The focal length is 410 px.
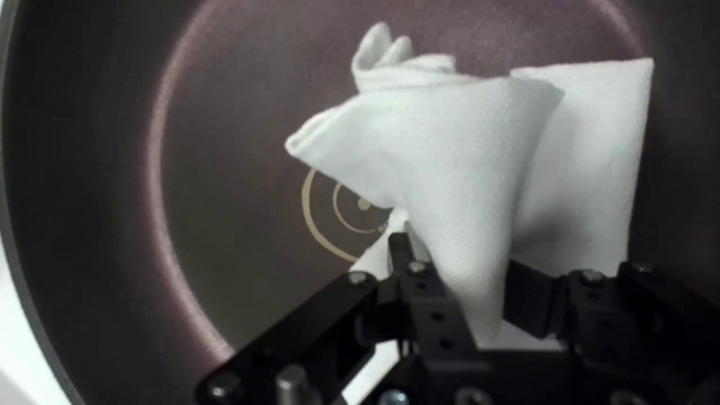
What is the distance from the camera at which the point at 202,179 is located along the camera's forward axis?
204mm

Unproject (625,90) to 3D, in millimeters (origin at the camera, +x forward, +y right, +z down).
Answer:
(131, 85, -35)

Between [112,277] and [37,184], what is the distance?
5.3 centimetres

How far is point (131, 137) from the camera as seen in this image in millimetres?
198

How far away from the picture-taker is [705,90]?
0.14 metres

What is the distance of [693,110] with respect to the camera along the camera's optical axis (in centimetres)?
14.1

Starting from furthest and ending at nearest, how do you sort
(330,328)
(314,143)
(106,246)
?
(106,246) → (314,143) → (330,328)

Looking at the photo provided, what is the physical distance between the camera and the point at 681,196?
0.15 m

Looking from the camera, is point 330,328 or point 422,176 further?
point 422,176

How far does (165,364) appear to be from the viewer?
20.2 centimetres

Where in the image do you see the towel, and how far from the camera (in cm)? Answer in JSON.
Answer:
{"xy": [461, 135], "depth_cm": 12.3}

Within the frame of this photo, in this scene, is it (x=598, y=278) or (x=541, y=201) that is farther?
(x=541, y=201)

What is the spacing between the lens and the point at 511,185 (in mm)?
127

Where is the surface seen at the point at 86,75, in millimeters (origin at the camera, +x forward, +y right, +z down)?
(178, -117, -55)

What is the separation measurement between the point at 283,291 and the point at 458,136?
0.402 ft

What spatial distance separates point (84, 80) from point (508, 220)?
182 millimetres

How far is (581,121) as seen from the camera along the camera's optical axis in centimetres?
13.6

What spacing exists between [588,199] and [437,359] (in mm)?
92
